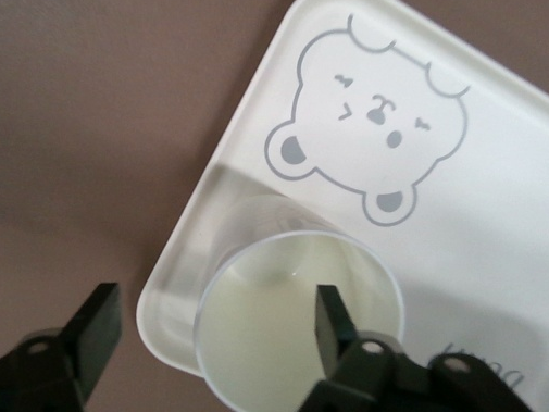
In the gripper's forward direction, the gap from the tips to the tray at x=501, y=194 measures 7.9 centimeters.
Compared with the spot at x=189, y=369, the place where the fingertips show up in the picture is higher.
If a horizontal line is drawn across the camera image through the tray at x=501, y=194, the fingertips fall below it.
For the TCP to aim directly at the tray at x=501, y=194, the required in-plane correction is 15.8 centimeters to the right and 3.4 centimeters up.
